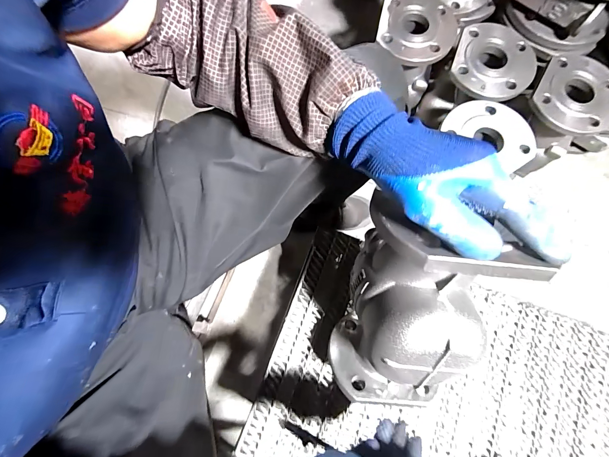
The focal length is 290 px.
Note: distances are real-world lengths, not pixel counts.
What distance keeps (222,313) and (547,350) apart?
2.082 feet

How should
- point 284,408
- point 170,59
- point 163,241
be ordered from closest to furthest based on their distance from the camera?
1. point 170,59
2. point 163,241
3. point 284,408

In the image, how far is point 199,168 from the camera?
303 millimetres

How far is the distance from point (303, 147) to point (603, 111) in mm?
570

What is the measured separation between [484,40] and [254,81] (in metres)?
0.54

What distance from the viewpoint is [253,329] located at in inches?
27.35

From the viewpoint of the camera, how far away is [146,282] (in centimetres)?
30.9

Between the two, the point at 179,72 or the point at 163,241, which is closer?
the point at 179,72

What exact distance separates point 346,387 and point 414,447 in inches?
3.87

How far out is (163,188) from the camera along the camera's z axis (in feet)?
1.07

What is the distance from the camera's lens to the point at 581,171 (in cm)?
76.6

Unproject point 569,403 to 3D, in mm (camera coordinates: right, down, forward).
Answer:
(431, 284, 467)

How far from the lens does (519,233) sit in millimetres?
207

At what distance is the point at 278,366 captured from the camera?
481mm

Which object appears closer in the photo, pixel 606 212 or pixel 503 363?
pixel 503 363

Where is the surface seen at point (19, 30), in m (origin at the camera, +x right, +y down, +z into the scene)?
(-0.140, -0.098, 0.142)

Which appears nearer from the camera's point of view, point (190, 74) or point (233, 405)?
point (190, 74)

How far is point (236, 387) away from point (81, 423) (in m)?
0.41

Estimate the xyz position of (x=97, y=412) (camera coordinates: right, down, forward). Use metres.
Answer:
(-0.222, 0.198, 0.309)

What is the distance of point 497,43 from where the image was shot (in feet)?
1.74

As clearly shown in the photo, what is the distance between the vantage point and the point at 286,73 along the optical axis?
21.9 cm

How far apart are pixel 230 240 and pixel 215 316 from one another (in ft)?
1.19

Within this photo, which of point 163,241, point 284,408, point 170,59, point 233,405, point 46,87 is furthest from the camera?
point 233,405
